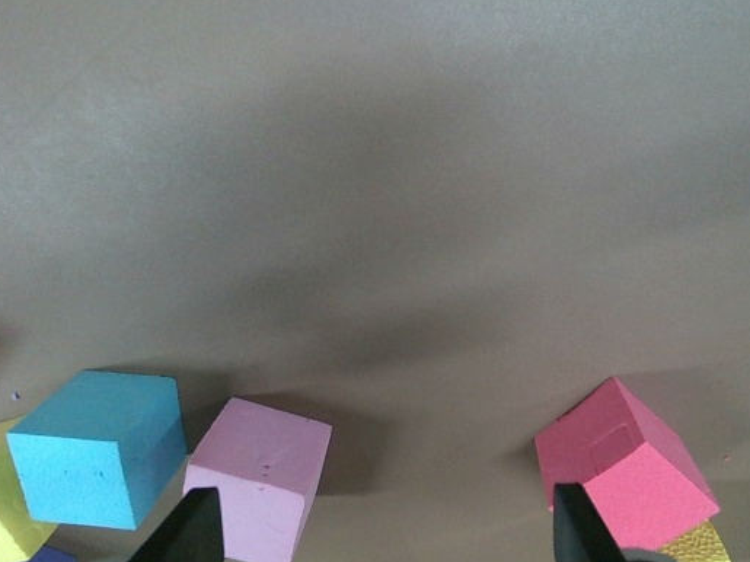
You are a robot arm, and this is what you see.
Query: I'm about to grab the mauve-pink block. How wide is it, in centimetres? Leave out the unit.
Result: 6.5
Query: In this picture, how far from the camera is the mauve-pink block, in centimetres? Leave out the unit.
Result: 28.5
